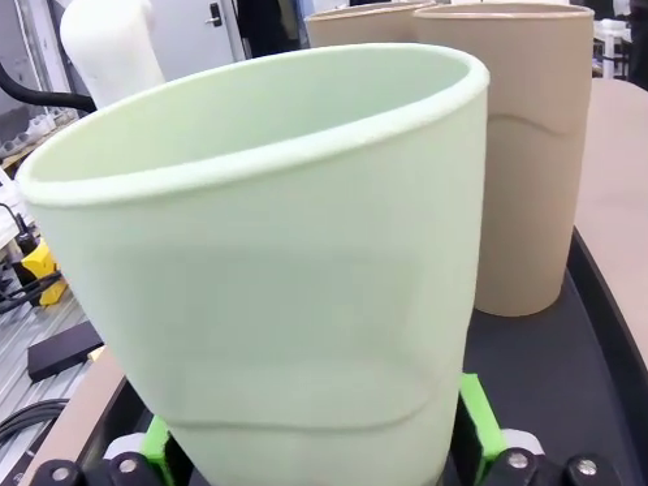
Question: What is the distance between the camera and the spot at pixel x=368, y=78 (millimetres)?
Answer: 102 millimetres or so.

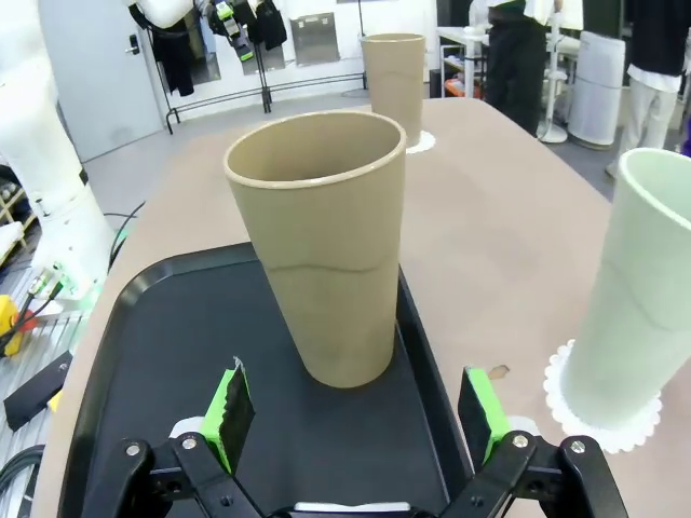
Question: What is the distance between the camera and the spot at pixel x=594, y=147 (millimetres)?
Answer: 2373 millimetres or so.

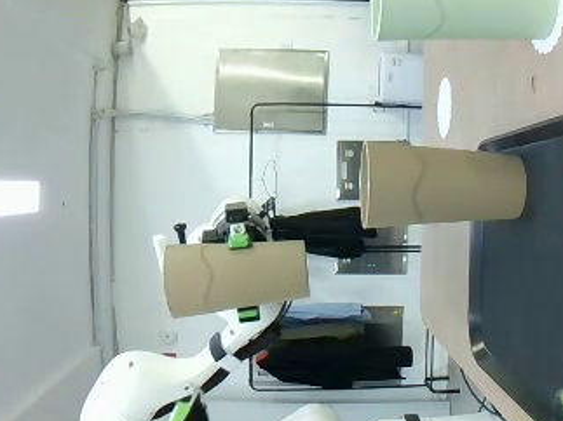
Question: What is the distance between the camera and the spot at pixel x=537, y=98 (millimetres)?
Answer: 550 millimetres or so.

